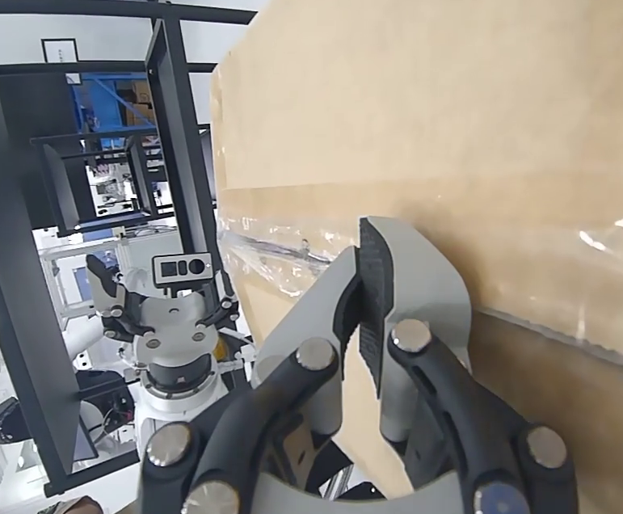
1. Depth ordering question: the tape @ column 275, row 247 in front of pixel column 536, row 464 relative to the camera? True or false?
false
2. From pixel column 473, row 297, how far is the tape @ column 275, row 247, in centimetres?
Looks like 14.5cm.
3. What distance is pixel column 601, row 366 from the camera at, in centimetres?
7.8cm.
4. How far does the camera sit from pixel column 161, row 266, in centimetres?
That's 46.2cm.
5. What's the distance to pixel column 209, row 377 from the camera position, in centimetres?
Close to 43.6cm.
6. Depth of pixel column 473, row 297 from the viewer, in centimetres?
10.4cm from the camera.
